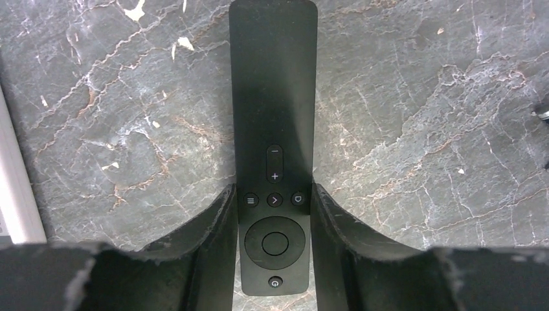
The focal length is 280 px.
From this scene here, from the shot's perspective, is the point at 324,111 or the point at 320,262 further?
the point at 324,111

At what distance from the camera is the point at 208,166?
14.7 cm

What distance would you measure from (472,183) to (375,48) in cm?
9.5

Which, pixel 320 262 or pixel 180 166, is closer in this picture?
pixel 320 262

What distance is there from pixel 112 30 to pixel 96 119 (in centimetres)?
4.3

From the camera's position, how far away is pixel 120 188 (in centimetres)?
14.9

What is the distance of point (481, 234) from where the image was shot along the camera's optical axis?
16.7 cm

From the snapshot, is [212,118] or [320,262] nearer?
[320,262]

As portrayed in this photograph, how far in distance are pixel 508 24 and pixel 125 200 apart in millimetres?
214

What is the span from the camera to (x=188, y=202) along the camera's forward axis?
152 mm

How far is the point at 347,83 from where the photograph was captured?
0.14 m

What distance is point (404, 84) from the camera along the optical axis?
0.461ft

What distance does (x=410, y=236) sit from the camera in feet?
0.54

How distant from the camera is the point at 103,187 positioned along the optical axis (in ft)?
0.49

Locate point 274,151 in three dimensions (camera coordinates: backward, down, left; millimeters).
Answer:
(-134, -2, 2)

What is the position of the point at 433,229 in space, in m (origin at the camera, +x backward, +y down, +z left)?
(-0.164, 0.043, -0.091)

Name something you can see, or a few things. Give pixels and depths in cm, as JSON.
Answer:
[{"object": "long slim black bar remote", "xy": [273, 97], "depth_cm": 12.7}]

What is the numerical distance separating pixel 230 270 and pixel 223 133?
0.222 ft
